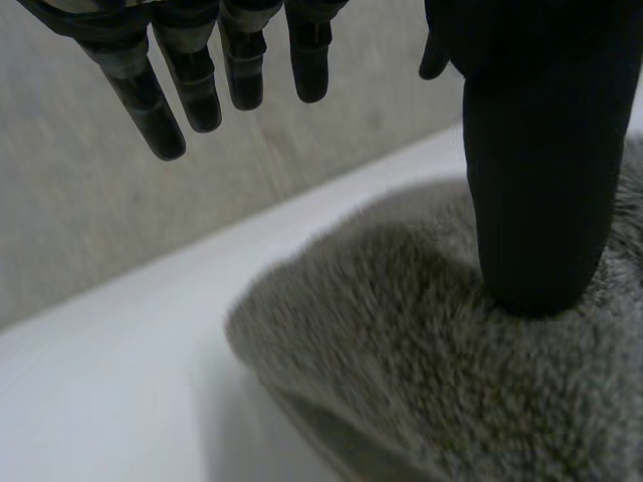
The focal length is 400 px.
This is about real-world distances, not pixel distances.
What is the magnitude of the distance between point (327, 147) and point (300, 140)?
49mm

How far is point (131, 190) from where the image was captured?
1.906 ft

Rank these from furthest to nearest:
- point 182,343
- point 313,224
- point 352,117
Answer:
point 352,117 > point 313,224 > point 182,343

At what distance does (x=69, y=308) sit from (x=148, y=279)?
0.376 ft

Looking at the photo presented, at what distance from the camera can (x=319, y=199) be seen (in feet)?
2.07

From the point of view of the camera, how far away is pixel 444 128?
30.24 inches

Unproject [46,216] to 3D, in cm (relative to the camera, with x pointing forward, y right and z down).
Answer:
(54.7, -38.6, -3.9)

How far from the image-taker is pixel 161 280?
0.52m

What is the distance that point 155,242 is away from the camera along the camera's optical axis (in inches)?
23.93

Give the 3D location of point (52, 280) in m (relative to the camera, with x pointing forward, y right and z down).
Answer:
(0.565, -0.390, 0.053)

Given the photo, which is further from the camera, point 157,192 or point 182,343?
point 157,192

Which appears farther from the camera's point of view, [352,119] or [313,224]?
[352,119]

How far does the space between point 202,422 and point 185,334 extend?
110 millimetres

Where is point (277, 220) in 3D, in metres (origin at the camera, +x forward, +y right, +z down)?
(0.601, -0.068, -0.036)

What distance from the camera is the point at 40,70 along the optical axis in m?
0.51

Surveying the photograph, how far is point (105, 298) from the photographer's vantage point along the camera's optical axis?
0.52m

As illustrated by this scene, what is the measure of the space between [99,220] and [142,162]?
0.10m

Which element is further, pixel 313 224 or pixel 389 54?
pixel 389 54

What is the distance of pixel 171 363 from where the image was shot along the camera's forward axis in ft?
1.11

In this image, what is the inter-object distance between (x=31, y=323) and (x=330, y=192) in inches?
18.44

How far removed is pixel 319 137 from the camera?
0.68 metres

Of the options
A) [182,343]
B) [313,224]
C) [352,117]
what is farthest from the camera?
[352,117]

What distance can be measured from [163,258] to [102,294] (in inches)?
3.86
